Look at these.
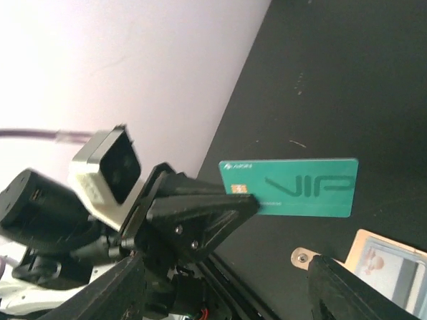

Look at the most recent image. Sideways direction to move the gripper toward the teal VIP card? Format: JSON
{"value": "right"}

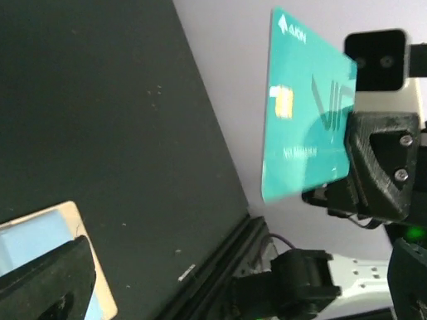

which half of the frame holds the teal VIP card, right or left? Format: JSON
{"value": "right"}

